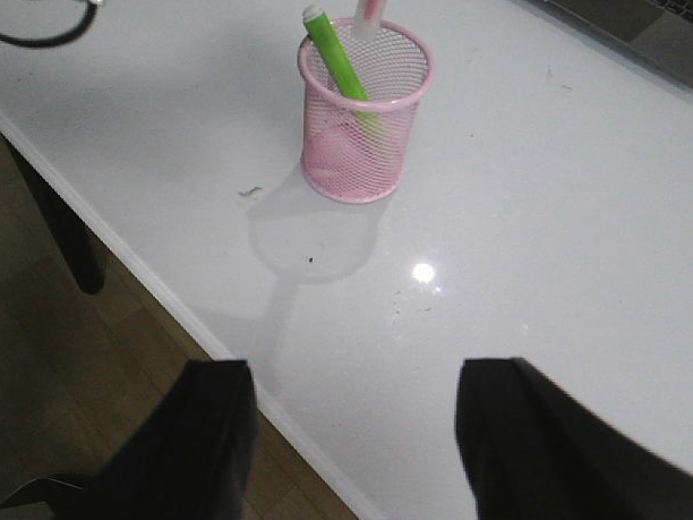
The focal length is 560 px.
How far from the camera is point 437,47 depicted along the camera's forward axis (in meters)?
0.536

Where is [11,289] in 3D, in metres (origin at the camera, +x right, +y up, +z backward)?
(-0.694, -0.061, -1.163)

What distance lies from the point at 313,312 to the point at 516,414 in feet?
0.925

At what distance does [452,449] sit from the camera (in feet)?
1.088

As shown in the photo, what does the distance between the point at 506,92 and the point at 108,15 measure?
377mm

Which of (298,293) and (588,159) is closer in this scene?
(298,293)

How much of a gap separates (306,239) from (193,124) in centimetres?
14.6

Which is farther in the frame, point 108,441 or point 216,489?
point 108,441

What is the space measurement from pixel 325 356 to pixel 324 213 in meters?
0.114

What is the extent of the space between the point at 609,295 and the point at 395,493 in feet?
0.683

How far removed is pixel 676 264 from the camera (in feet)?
1.374

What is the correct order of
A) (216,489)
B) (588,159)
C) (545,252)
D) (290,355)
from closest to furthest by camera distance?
(216,489) < (290,355) < (545,252) < (588,159)

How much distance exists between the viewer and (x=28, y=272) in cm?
118.7

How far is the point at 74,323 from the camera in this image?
1134mm

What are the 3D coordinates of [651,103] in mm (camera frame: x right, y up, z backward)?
(280, 143, -516)

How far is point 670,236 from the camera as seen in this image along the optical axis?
1.421 feet

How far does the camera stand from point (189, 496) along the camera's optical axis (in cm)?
7.7

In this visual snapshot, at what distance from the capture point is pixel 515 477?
8.2cm

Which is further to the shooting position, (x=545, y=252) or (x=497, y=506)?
(x=545, y=252)

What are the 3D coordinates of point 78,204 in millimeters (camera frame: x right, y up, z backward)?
(-194, 40, -405)

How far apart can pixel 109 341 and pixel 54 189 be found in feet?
2.569

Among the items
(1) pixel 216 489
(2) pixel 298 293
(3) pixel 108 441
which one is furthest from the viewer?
(3) pixel 108 441

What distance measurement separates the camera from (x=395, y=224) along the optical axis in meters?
0.417
